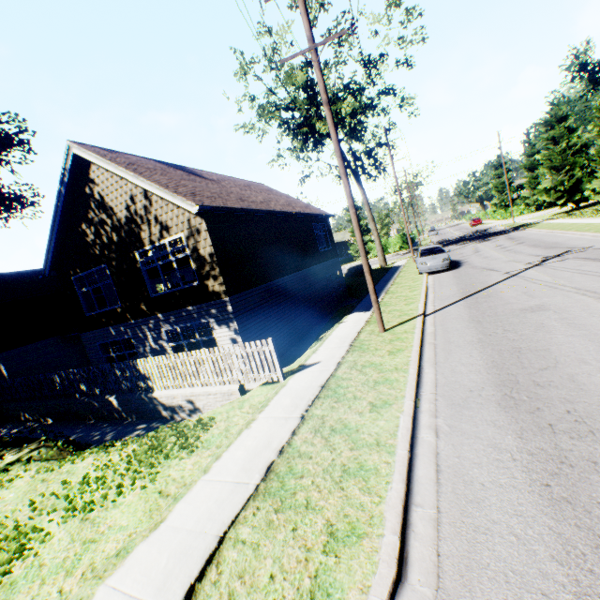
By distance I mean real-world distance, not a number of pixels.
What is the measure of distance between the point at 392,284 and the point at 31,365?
26018 millimetres

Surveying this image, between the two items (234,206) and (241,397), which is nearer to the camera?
(241,397)

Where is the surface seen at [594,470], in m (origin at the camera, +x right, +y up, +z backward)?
(3.34, -1.93, -3.40)

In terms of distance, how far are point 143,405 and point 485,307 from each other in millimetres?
12426

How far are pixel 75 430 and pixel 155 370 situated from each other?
16.7ft

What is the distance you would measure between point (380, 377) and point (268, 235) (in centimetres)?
1034

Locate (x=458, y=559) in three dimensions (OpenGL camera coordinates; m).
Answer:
(1.54, -2.51, -2.90)

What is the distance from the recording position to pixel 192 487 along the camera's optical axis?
192 inches

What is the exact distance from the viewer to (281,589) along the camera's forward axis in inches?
117

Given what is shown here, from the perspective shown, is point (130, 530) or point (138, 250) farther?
point (138, 250)

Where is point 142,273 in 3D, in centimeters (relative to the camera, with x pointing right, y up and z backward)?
(-682, 116, -1303)

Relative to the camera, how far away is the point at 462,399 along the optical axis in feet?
17.6

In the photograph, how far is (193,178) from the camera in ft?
50.5

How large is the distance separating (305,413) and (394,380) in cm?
207

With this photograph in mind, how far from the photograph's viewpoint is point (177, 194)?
10875mm

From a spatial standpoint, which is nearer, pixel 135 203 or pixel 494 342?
pixel 494 342

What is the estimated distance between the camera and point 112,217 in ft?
42.6

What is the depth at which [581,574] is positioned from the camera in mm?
2535

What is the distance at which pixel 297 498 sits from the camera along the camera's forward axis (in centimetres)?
404

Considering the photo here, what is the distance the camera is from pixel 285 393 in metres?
7.43

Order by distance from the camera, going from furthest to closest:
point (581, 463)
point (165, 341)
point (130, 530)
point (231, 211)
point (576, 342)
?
point (165, 341) > point (231, 211) > point (576, 342) > point (130, 530) > point (581, 463)

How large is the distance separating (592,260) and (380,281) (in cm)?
1125

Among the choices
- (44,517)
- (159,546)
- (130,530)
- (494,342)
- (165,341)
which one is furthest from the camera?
(165,341)
